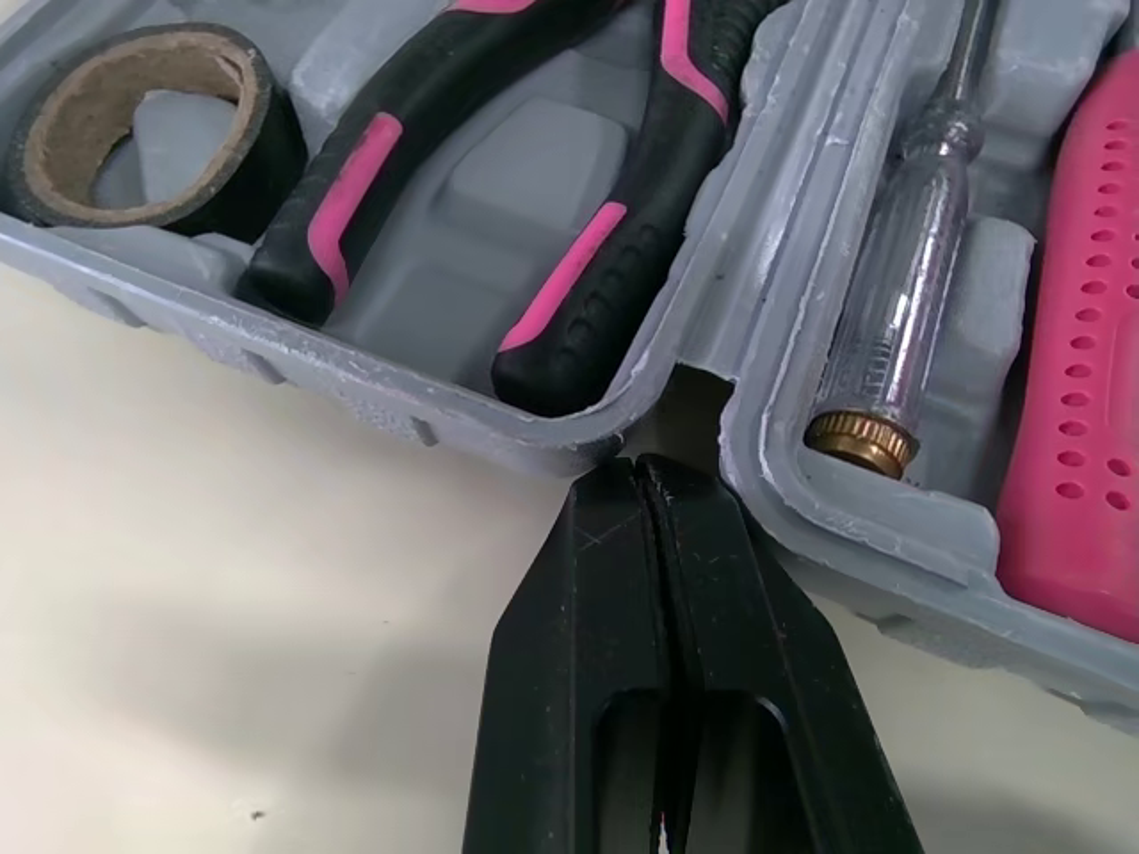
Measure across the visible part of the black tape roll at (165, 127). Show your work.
Real span ≈ 4.2 cm
Endpoints: (26, 115), (301, 139)
Span in pixels = √((301 − 26)² + (139 − 115)²) = 276 px
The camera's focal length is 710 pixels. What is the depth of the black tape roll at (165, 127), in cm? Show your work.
Depth = focal length × real span ÷ span in pixels = 710 × 4.2 ÷ 276 = 10.8 cm
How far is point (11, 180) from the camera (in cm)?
10.5
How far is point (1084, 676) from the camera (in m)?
0.07
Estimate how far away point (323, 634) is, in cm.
10.3
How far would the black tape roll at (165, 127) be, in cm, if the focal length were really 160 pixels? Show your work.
Depth = focal length × real span ÷ span in pixels = 160 × 4.2 ÷ 276 = 2.4 cm
